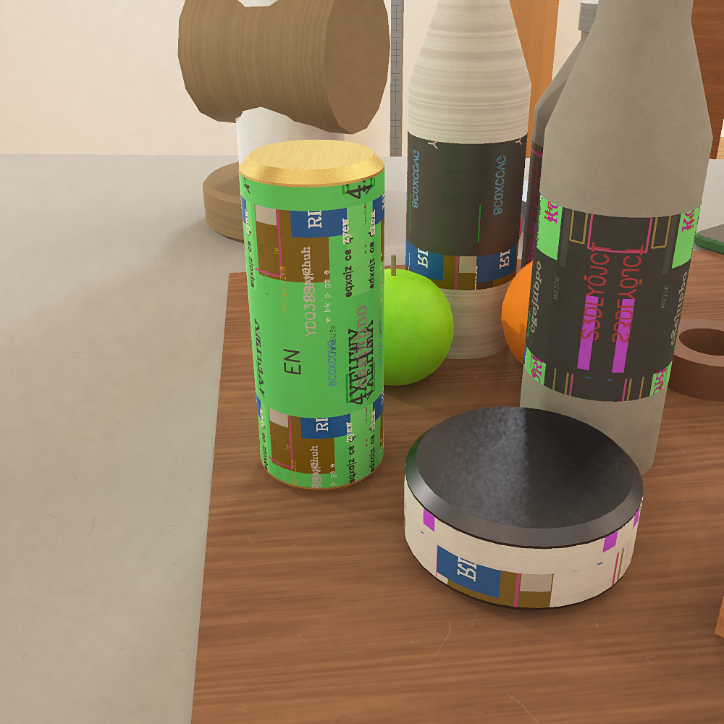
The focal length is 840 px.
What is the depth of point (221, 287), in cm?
54.4
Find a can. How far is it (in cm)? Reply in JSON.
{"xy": [521, 507], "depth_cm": 27.8}
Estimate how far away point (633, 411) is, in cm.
33.4
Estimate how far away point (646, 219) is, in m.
0.296
